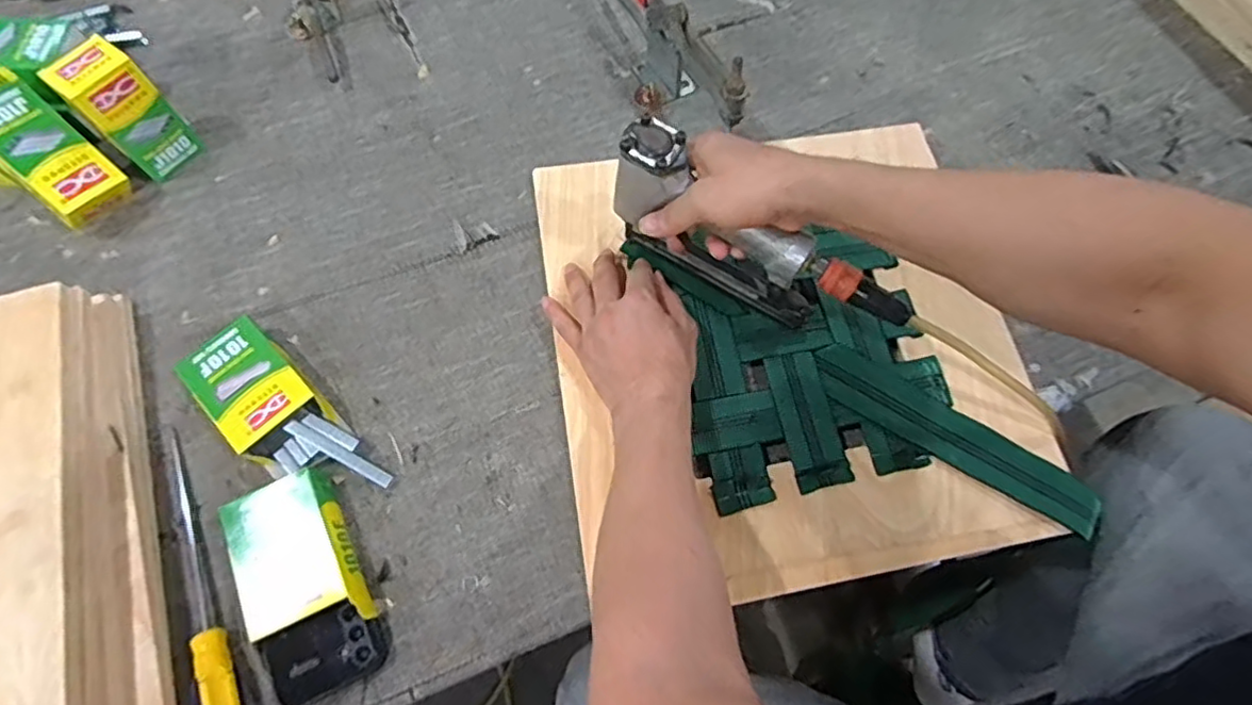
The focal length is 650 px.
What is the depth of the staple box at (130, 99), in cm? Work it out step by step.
Endpoints: (69, 50), (182, 166)
Actual size ≈ 16.0 cm
Apparent size = √((182 - 69)² + (166 - 50)²) = 162 px
Distance from the camera = focal length × actual size / apparent size = 650 × 16.0 / 162 = 64.2 cm
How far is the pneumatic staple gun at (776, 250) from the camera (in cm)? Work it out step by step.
Endpoints: (633, 120), (903, 325)
Actual size ≈ 27.7 cm
Apparent size = √((903 - 633)² + (325 - 120)²) = 339 px
Distance from the camera = focal length × actual size / apparent size = 650 × 27.7 / 339 = 53.1 cm
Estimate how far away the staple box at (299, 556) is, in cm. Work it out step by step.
Endpoints: (279, 479), (312, 616)
Actual size ≈ 11.2 cm
Apparent size = √((312 - 279)² + (616 - 479)²) = 141 px
Distance from the camera = focal length × actual size / apparent size = 650 × 11.2 / 141 = 51.6 cm
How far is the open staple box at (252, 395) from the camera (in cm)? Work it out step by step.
Endpoints: (205, 340), (315, 465)
Actual size ≈ 14.5 cm
Apparent size = √((315 - 205)² + (465 - 340)²) = 167 px
Distance from the camera = focal length × actual size / apparent size = 650 × 14.5 / 167 = 56.4 cm
